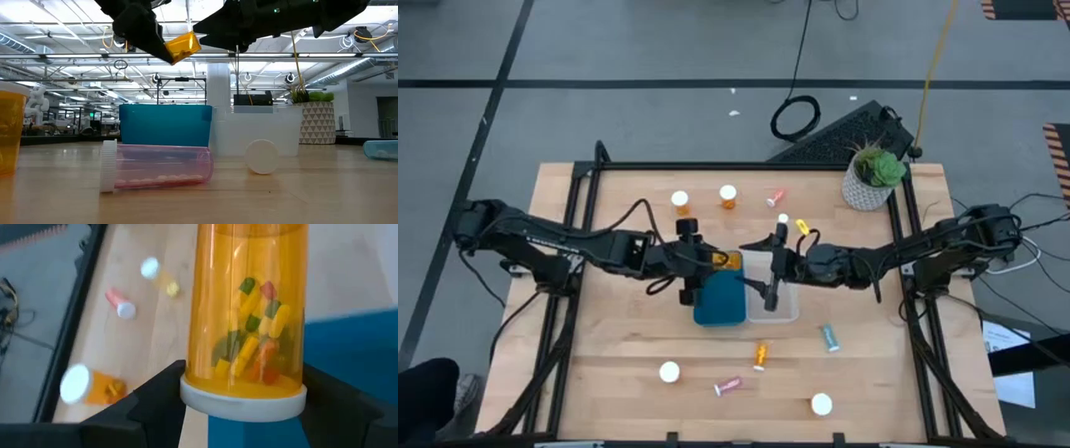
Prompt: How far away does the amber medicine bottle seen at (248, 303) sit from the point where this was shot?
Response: Around 0.076 meters.

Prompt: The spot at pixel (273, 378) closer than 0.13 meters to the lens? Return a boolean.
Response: true

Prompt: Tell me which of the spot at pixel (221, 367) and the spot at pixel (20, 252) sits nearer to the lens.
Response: Should be the spot at pixel (221, 367).

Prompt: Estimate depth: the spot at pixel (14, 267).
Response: The spot at pixel (14, 267) sits about 2.653 meters away.

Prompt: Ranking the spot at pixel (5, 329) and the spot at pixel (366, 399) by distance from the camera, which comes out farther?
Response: It's the spot at pixel (5, 329).

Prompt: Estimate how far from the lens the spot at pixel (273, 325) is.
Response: That's 0.076 meters.

